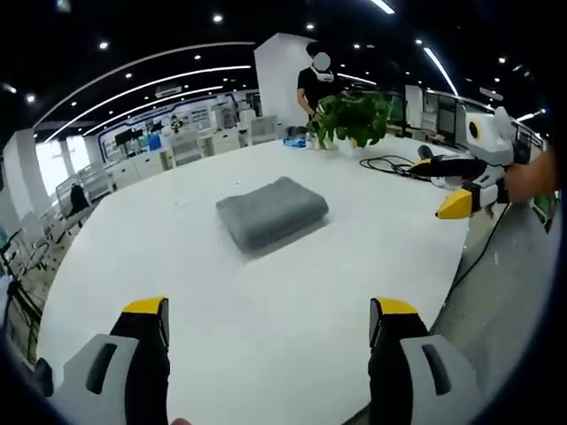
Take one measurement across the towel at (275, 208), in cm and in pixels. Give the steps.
Actual span ≈ 18.8 cm
Edges: (227, 230), (314, 192)
Span in pixels = √((314 - 227)² + (230 - 192)²) = 95 px
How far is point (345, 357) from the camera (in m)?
0.146
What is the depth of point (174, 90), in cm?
443.3
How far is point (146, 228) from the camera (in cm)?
40.2
